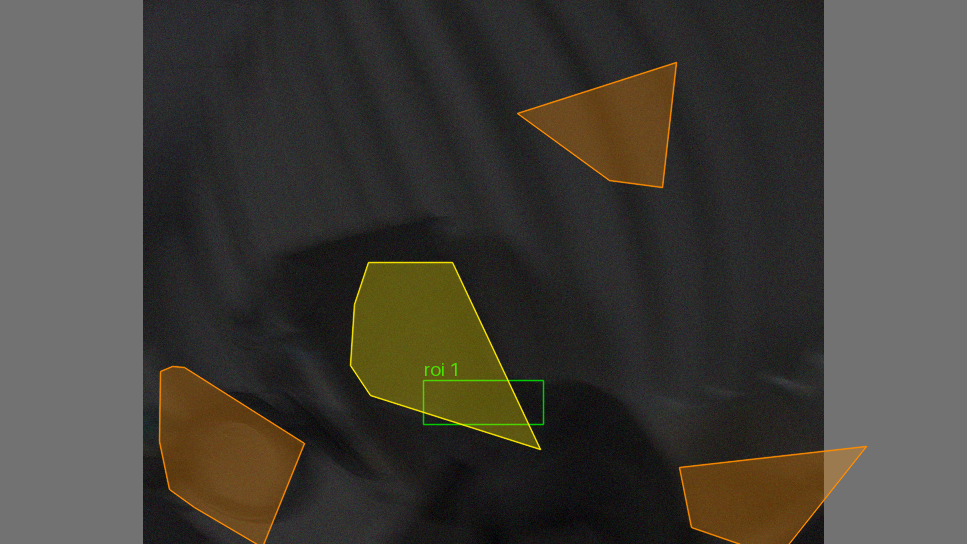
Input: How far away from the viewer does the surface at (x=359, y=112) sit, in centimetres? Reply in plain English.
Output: It's roughly 73.7 centimeters from the lens.
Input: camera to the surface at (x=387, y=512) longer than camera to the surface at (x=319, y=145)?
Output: no
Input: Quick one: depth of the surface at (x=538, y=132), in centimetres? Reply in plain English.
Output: Approximately 63.3 centimeters.
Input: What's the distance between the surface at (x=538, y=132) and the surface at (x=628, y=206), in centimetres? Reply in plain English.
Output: Around 31.0 centimeters, point to point.
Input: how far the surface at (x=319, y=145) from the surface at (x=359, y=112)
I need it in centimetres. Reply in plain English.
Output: Around 24.9 centimeters, point to point.
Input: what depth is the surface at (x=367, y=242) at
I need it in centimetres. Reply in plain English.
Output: Depth: 40.7 centimeters.
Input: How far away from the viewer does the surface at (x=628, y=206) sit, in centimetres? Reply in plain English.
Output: I'd estimate 54.4 centimeters.
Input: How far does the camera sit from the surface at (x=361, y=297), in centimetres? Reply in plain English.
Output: Roughly 37.0 centimeters from the viewpoint.
